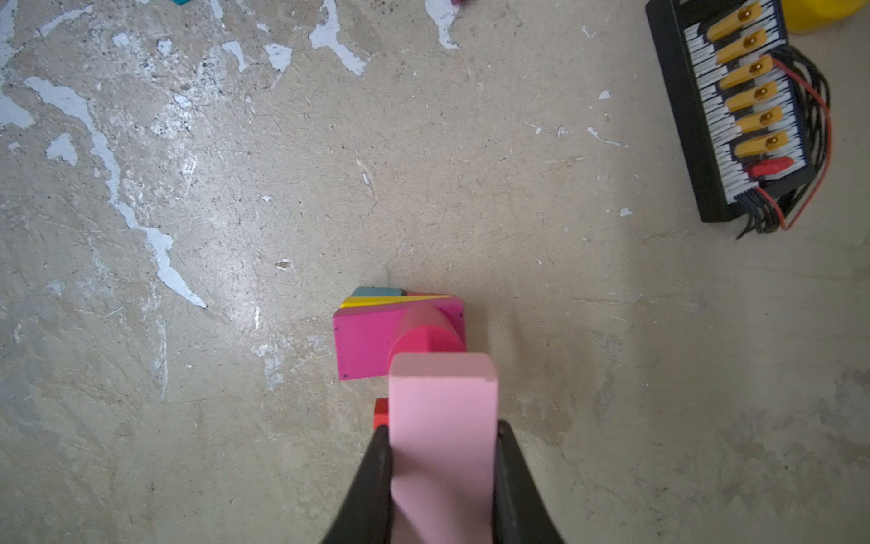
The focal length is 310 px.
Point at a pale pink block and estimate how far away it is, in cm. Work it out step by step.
Location: (442, 386)
Edges: (391, 448), (495, 448)
Apparent size = 495 − 391 = 104 px
Actual size ≈ 2.7 cm
Distance = focal length × actual size ÷ apparent size = 310 × 2.7 ÷ 104 = 8.0 cm
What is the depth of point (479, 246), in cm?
19.9
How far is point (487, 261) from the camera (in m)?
0.201
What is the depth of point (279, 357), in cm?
19.6
